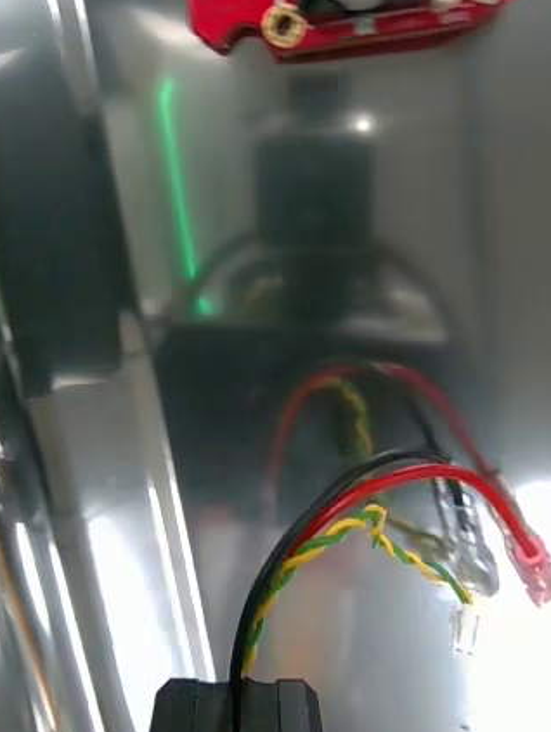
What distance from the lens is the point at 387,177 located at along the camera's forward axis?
11.5 cm

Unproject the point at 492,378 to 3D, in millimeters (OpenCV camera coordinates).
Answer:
(39, 2, 124)

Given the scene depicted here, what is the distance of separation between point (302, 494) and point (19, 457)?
5.6cm

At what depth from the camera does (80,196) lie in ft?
0.391

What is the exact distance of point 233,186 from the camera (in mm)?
117

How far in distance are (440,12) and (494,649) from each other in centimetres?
11.7

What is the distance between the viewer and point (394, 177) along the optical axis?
0.115 meters

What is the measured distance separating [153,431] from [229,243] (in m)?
0.039

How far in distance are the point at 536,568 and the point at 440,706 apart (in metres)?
0.038

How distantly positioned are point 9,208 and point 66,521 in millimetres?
63

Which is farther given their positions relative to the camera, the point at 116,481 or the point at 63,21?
the point at 116,481

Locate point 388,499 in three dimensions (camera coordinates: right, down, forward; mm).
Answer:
(22, 25, 132)

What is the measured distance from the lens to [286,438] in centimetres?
13.0

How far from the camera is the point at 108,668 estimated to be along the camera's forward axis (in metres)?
0.147

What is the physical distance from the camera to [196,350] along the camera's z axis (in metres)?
0.126

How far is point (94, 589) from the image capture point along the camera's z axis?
0.141 meters

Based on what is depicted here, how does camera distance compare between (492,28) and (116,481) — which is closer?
(492,28)

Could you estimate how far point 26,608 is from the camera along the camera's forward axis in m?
0.136

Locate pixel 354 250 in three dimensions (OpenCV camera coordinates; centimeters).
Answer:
(1.3, -2.0, 11.9)

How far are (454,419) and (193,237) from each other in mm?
57

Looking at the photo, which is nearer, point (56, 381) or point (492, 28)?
point (492, 28)
